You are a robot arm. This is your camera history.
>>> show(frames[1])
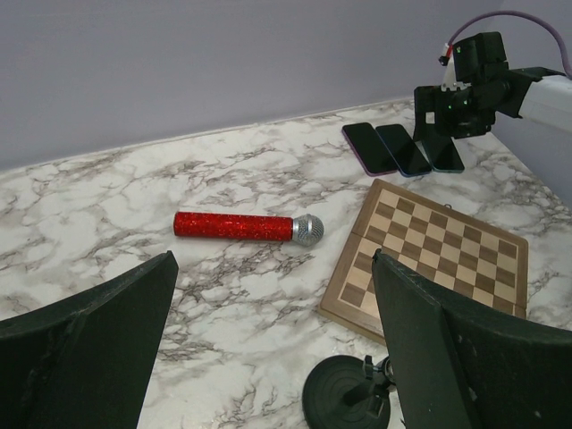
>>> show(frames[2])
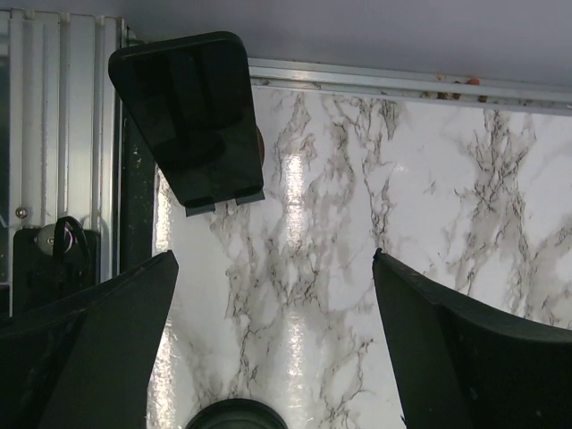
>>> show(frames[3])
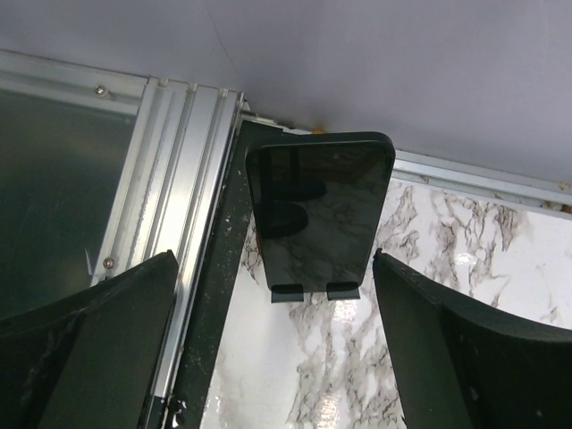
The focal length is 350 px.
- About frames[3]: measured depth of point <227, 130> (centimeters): 33.0
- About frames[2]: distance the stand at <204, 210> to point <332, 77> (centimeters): 19.2
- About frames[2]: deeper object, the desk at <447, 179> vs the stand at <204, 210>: desk
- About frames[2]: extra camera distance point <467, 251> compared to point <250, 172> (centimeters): 9.3
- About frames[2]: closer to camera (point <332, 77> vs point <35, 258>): point <35, 258>
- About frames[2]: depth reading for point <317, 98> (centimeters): 34.4
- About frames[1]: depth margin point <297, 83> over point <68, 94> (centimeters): 16.2
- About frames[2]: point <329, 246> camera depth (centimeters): 34.8
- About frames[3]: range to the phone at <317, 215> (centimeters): 19.6
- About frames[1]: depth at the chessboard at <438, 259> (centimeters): 56.3
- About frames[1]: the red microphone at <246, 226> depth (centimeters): 54.5
